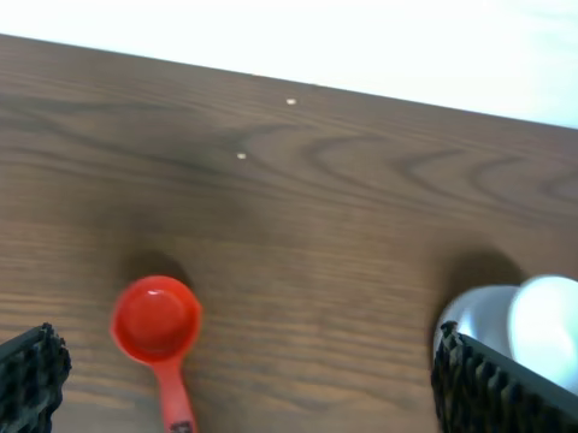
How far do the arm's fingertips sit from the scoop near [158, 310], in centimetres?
23.7 centimeters
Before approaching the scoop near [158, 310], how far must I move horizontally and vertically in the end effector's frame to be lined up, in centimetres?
left by 7.7 centimeters / down by 13.5 centimeters
